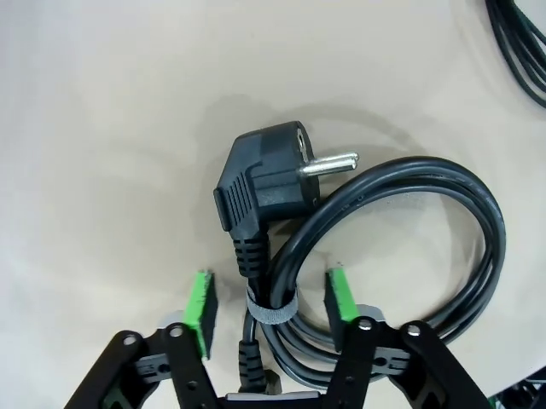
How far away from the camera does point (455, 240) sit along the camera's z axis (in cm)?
15.8

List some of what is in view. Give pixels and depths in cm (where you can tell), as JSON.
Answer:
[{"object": "grey tie", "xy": [272, 317]}, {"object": "plug", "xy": [264, 183], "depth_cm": 10.6}]

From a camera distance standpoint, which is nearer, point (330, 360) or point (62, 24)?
point (62, 24)

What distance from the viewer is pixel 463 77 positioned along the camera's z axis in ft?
0.405

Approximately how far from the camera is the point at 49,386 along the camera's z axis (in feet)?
0.575

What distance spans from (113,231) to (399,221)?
142 mm

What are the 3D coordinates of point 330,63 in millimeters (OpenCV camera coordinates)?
(24, -61, 117)

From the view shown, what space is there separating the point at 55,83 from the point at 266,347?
17.7 centimetres

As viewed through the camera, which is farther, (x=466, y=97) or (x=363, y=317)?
(x=466, y=97)

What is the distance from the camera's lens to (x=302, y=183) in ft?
0.339

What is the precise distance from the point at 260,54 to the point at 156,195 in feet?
0.244

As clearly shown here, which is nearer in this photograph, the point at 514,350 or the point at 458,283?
the point at 458,283

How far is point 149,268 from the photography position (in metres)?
0.143

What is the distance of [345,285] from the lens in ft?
0.430

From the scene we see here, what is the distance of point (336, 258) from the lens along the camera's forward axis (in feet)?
0.499

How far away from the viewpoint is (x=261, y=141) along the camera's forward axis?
10.4 centimetres

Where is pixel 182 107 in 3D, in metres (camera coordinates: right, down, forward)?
(-0.036, -0.042, 0.118)

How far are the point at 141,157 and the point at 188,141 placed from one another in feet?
0.073
